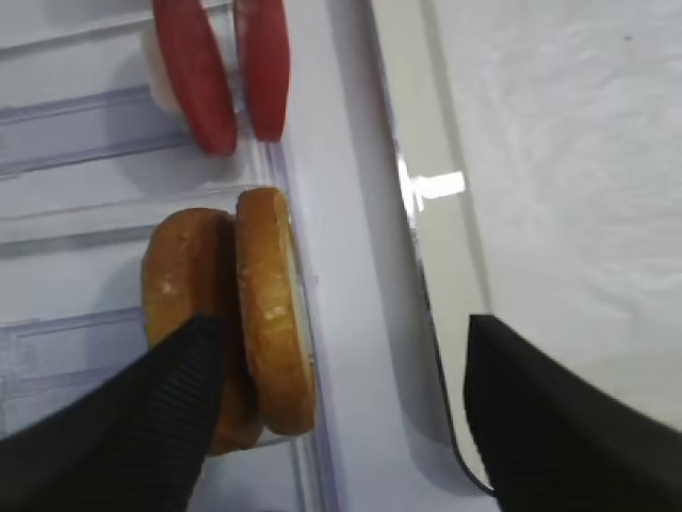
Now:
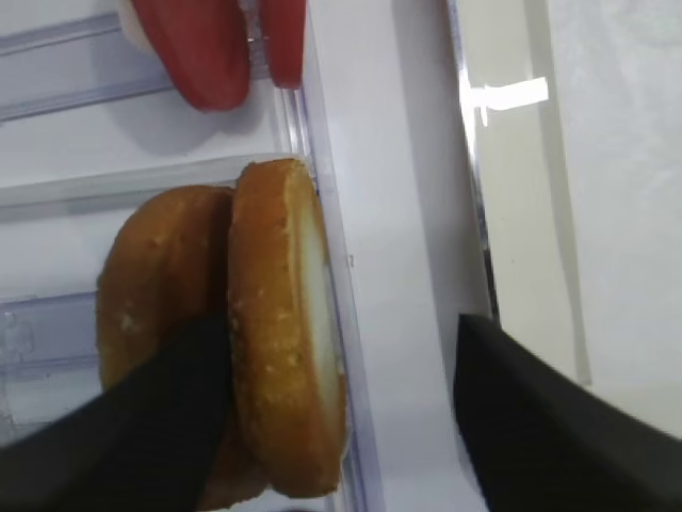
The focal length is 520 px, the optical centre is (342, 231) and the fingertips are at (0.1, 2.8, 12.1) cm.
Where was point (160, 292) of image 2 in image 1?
[188, 269]
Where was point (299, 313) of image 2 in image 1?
[288, 281]
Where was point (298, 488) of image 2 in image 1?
[287, 425]
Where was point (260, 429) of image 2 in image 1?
[261, 359]
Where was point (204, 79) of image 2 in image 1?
[212, 129]
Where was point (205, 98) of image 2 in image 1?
[210, 142]
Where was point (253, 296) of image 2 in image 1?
[256, 265]
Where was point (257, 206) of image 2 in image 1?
[256, 209]
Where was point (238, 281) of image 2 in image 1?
[244, 256]
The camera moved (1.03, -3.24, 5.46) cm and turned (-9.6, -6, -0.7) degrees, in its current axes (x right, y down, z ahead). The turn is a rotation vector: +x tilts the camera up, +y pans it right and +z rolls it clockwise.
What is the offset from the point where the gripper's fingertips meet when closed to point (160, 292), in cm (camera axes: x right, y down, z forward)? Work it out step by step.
Match in image 1: (188, 269)
Lens distortion: small
Corrected for the turn = (188, 269) rotated by (9.6, 6, 0.7) degrees = (246, 180)
Disparity in y = 180 - 292 = -112 px
Pixels from centre = 180 - 231 = -51 px
Depth = (focal length · move down - pixels from centre · move ahead) / disparity = (520 · (-3.24) - (-51) · 5.46) / (-112) = (-1684.8 - (-278.46)) / (-112) = -1406.34 / (-112) = 12.6 cm
Right of the camera = (x - centre x) · depth / focal length = (160 - 342) · 12.6 / 520 = -4.4 cm
Down from the camera = (y - centre y) · depth / focal length = (292 - 231) · 12.6 / 520 = 1.5 cm
Offset = (right, down, depth) - fingertips = (-4.4, 1.5, 12.6) - (0.1, 2.8, 12.1) = (-4.5, -1.3, 0.5) cm
Between the fingers? maybe
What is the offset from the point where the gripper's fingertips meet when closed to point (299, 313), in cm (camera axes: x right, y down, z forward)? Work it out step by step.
Match in image 1: (288, 281)
Lens distortion: small
Corrected for the turn = (288, 281) rotated by (9.6, 6, 0.7) degrees = (343, 193)
Disparity in y = 193 - 313 = -120 px
Pixels from centre = 193 - 231 = -38 px
Depth = (focal length · move down - pixels from centre · move ahead) / disparity = (520 · (-3.24) - (-38) · 5.46) / (-120) = (-1684.8 - (-207.48)) / (-120) = -1477.32 / (-120) = 12.3 cm
Right of the camera = (x - centre x) · depth / focal length = (299 - 342) · 12.3 / 520 = -1.0 cm
Down from the camera = (y - centre y) · depth / focal length = (313 - 231) · 12.3 / 520 = 1.9 cm
Offset = (right, down, depth) - fingertips = (-1.0, 1.9, 12.3) - (0.1, 2.8, 12.1) = (-1.1, -0.9, 0.2) cm
Between the fingers? yes
